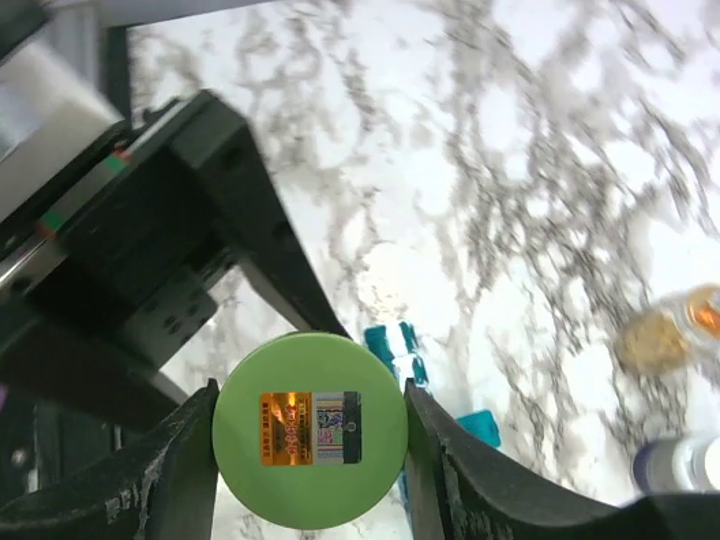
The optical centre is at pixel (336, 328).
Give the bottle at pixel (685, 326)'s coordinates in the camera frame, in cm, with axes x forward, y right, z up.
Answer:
35.0, 23.0, 0.1
